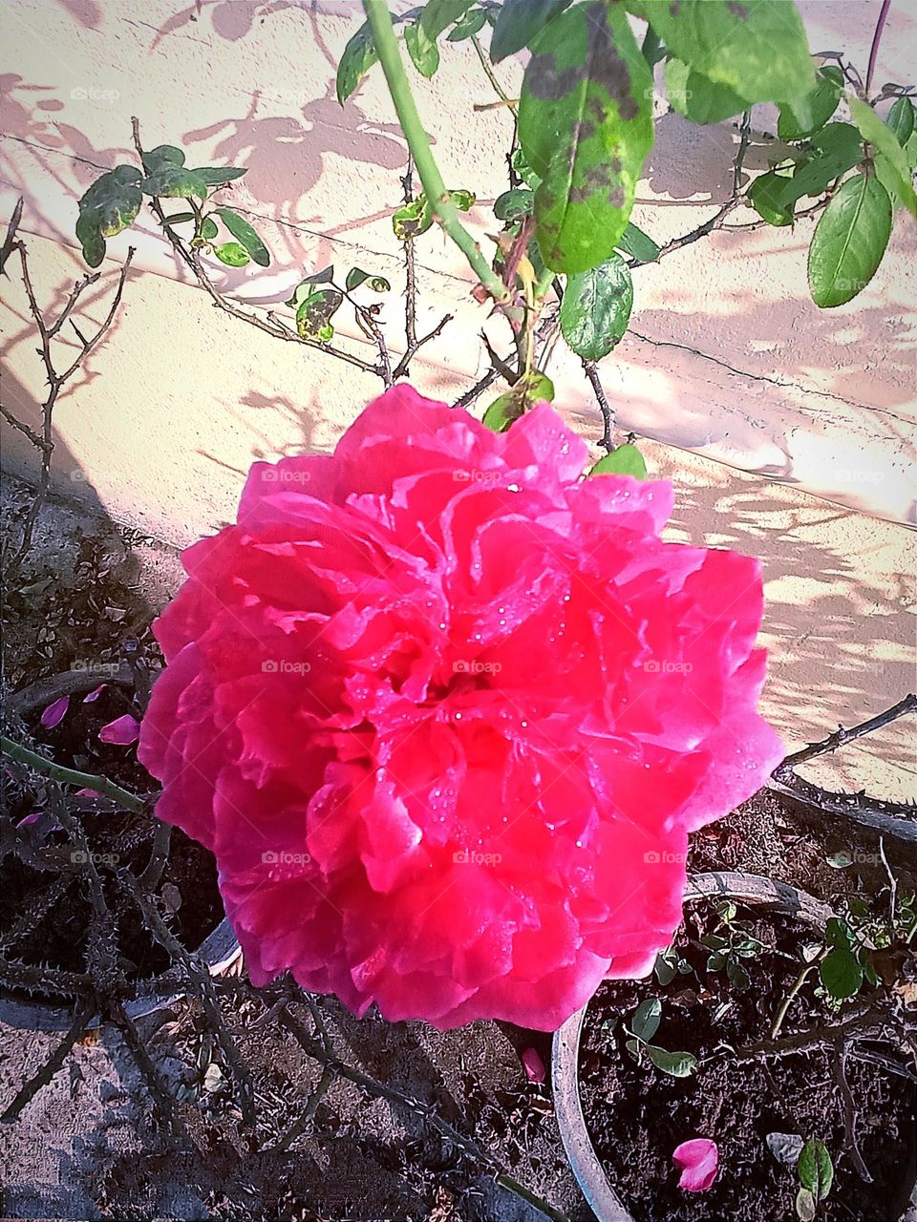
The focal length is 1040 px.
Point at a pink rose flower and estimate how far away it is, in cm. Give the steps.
Position in the image: (457, 718)
Edges: (422, 1016), (485, 429)
Size in pixels = √((485 - 422)² + (1016 - 429)²) = 590 px
Physical size ≈ 11.0 cm
Distance = focal length × physical size / size in pixels = 1040 × 11.0 / 590 = 19.4 cm
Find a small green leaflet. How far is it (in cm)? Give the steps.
Position in the image: (848, 241)
Edges: (823, 308), (873, 178)
Size in pixels = √((873 - 823)² + (308 - 178)²) = 139 px
Physical size ≈ 3.3 cm
Distance = focal length × physical size / size in pixels = 1040 × 3.3 / 139 = 24.7 cm
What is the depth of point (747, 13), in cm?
18.7
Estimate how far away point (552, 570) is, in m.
0.182
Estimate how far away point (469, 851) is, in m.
0.195
